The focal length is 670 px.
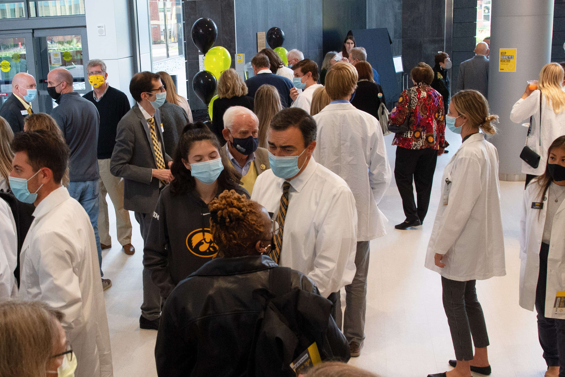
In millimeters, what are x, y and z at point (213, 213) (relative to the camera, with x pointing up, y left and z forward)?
(-79, 220, 2095)

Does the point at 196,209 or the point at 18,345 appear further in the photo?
the point at 196,209

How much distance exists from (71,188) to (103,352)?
2899 mm

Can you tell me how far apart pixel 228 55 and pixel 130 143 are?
3.86 meters

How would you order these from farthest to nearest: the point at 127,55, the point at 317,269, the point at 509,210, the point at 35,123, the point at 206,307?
1. the point at 127,55
2. the point at 509,210
3. the point at 35,123
4. the point at 317,269
5. the point at 206,307

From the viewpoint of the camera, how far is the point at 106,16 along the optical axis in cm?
1084

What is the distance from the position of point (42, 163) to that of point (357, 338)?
7.95 ft

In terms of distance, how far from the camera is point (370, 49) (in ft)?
41.8

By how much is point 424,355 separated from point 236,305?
257cm

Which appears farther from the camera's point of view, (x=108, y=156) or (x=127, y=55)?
(x=127, y=55)

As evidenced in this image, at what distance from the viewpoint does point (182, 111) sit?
5417mm

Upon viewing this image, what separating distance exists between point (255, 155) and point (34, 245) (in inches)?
82.2

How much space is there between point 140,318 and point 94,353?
2.16 m

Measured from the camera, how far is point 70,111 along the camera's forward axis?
527cm

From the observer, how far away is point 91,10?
1086cm

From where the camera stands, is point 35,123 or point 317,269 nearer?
point 317,269

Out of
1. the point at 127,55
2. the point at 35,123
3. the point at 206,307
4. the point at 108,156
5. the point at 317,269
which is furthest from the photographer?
the point at 127,55

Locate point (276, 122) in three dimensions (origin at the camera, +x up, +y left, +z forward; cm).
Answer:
(31, 3, 315)

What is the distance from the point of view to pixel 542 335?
3.86 m

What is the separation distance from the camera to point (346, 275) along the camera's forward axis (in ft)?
9.94

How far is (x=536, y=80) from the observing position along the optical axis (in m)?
8.12

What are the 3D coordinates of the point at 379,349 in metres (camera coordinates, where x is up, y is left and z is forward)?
(-1.03, -0.61, 4.35)

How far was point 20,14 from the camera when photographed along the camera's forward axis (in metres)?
11.1
